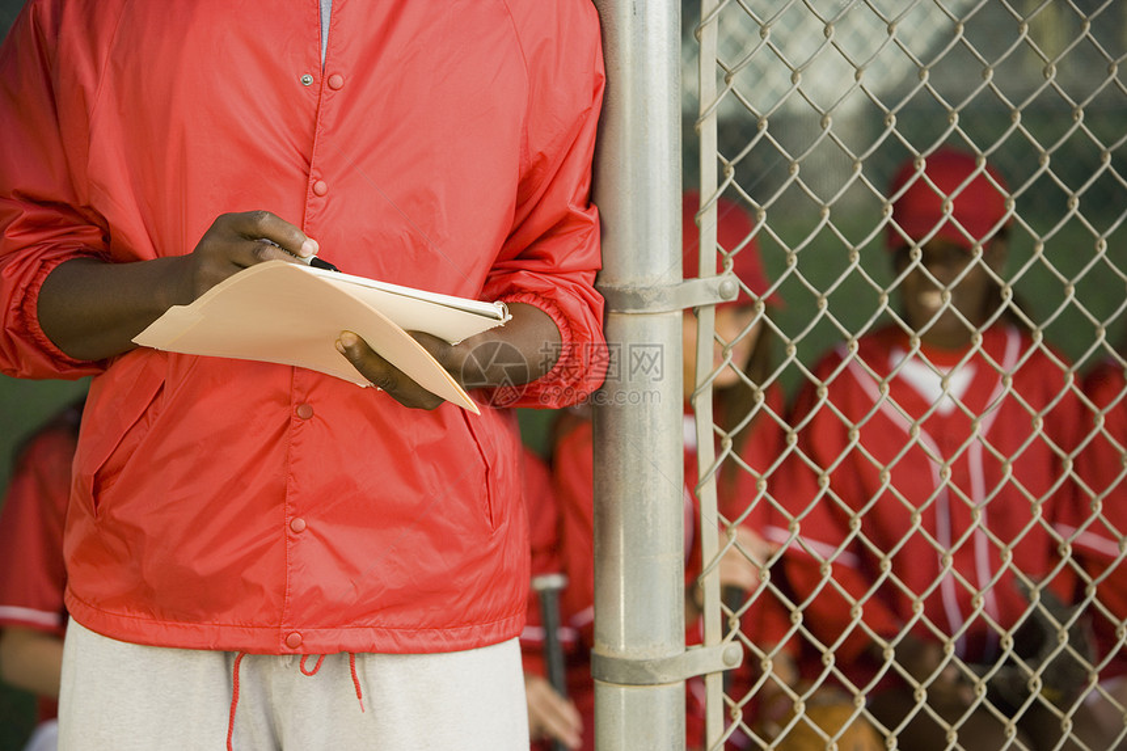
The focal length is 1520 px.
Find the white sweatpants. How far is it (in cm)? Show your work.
Pixel: (287, 699)
Edges: (59, 699), (523, 703)
Span in pixels = sqrt((523 - 59)^2 + (703 - 699)^2) = 464 px
True span ≈ 39.9 cm
Depth = focal length * true span / span in pixels = 1520 * 39.9 / 464 = 130.7 cm
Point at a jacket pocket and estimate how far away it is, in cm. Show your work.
Pixel: (115, 421)
Edges: (83, 501), (147, 350)
Span in pixels = sqrt((147 - 83)^2 + (501 - 350)^2) = 164 px
True span ≈ 14.2 cm
Depth = focal length * true span / span in pixels = 1520 * 14.2 / 164 = 131.6 cm
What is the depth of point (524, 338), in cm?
133.5
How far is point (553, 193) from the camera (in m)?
1.375
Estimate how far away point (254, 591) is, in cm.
128.4
